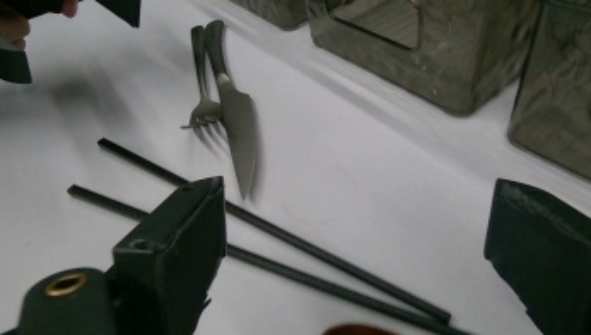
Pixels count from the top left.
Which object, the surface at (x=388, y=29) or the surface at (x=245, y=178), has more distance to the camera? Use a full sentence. Given the surface at (x=388, y=29) and the surface at (x=245, y=178), the farther one from the lens is the surface at (x=388, y=29).
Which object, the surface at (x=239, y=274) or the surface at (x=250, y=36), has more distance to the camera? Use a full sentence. Given the surface at (x=239, y=274) and the surface at (x=250, y=36), the farther one from the lens is the surface at (x=250, y=36).
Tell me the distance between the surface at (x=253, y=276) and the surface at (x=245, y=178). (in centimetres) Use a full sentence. Taking depth into account, the surface at (x=253, y=276) and the surface at (x=245, y=178) are 5.6 centimetres apart.
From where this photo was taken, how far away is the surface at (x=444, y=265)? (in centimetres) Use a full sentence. The depth of the surface at (x=444, y=265) is 15.1 centimetres.
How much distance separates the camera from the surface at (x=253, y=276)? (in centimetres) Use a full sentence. From the viewpoint of this photo, the surface at (x=253, y=276) is 16.8 centimetres away.
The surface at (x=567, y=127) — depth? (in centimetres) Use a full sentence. The distance from the camera to the surface at (x=567, y=127) is 15.8 centimetres.
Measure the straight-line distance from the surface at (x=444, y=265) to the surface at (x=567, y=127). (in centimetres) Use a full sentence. The segment joining the surface at (x=444, y=265) and the surface at (x=567, y=127) has a length of 8.4 centimetres.
